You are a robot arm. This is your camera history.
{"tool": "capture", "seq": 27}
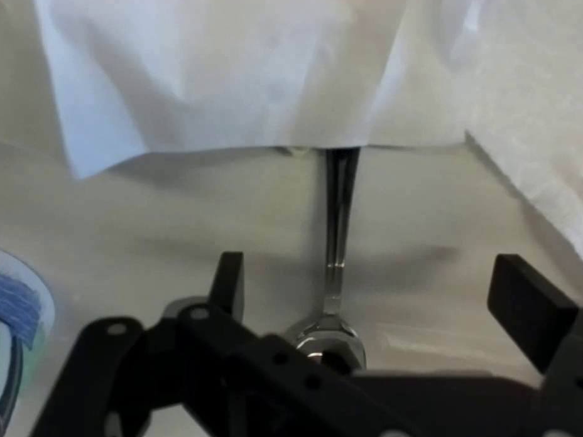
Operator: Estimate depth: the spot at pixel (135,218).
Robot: 0.165 metres
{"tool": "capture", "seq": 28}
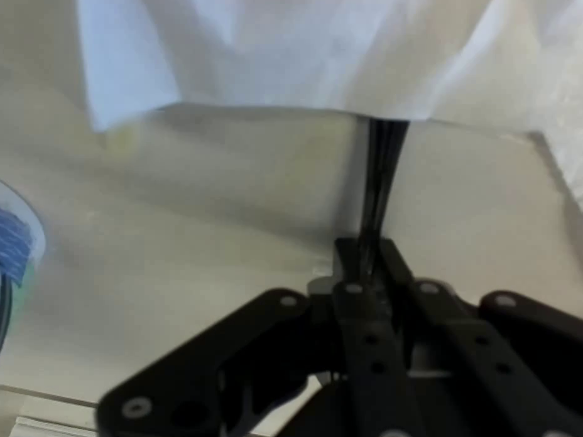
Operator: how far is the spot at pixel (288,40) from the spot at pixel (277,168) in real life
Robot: 0.046 metres
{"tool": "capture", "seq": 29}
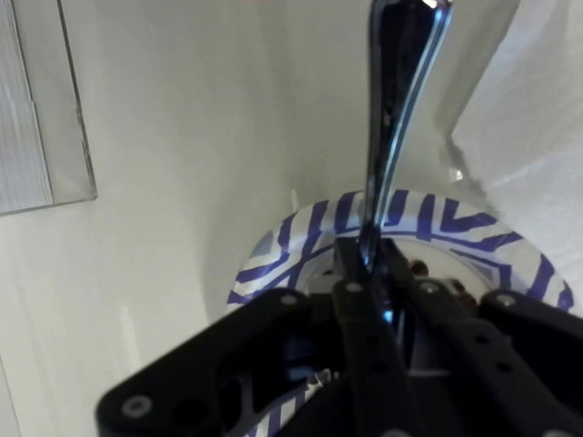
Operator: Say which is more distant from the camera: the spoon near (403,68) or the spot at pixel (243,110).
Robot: the spot at pixel (243,110)
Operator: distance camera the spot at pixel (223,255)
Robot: 0.243 metres
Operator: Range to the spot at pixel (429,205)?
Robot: 0.172 metres
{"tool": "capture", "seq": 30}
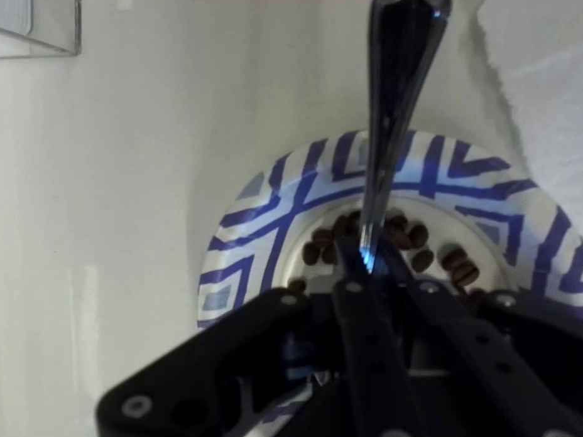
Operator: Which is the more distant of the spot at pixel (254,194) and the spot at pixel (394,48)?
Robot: the spot at pixel (254,194)
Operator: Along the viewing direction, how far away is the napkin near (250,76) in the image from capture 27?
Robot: 0.135 metres
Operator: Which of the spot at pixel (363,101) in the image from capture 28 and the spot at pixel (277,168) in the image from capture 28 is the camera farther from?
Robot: the spot at pixel (277,168) in the image from capture 28
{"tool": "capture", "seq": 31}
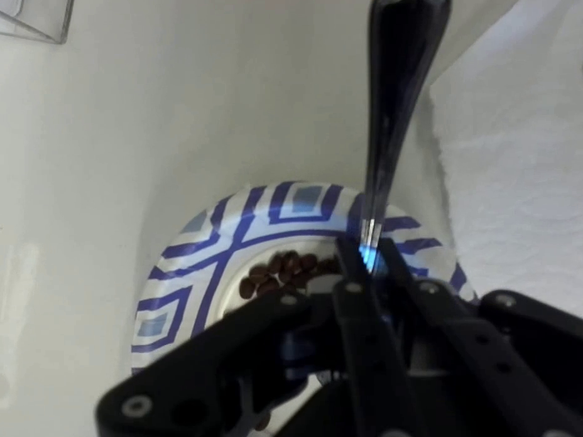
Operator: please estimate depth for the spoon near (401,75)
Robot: 0.126 metres
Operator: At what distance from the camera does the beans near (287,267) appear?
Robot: 0.208 metres
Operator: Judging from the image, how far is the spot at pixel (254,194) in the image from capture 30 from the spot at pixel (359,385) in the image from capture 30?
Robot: 0.114 metres
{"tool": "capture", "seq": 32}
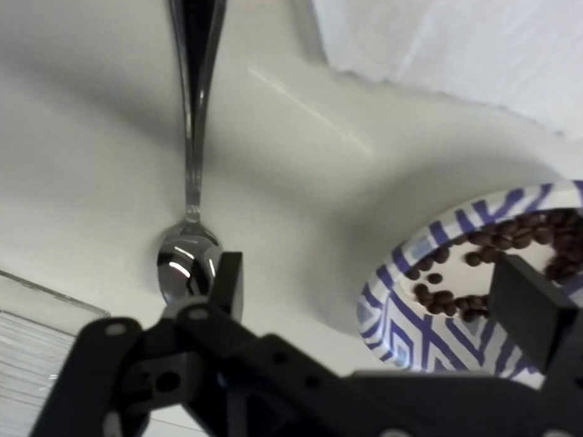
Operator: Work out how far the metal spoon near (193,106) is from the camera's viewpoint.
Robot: 0.180 metres
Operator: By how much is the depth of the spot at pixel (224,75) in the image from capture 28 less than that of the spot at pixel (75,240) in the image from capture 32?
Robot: 0.114 metres
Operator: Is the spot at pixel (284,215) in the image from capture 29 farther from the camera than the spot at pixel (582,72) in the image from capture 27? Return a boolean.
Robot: true
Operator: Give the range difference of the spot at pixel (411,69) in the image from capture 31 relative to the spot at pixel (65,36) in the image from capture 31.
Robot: -0.123 metres
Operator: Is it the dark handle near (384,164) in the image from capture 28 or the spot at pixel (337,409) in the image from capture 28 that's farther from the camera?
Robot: the dark handle near (384,164) in the image from capture 28
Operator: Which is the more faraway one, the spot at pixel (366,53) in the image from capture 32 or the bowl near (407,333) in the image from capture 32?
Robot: the bowl near (407,333) in the image from capture 32
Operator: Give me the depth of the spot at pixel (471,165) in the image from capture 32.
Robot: 0.208 metres
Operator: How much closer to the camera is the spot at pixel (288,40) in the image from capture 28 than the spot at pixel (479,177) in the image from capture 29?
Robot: 0.081 metres
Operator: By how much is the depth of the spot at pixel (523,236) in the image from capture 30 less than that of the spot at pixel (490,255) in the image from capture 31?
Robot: 0.028 metres
